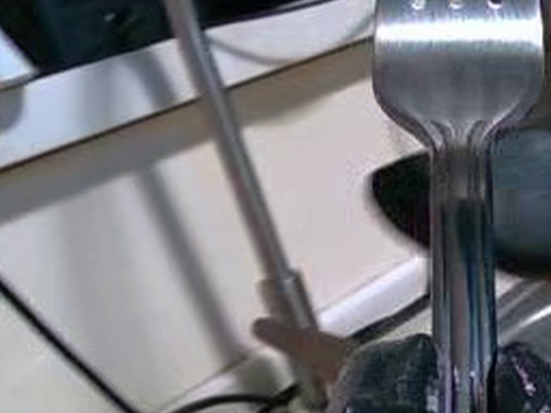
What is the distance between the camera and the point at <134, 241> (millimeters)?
527 mm
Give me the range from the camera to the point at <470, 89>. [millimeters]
119 mm
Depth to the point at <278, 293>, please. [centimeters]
51.1 cm
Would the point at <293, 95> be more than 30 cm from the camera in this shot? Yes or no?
Yes
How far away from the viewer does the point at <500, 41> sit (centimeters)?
12.2 cm
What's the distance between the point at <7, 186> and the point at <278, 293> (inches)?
6.2 in
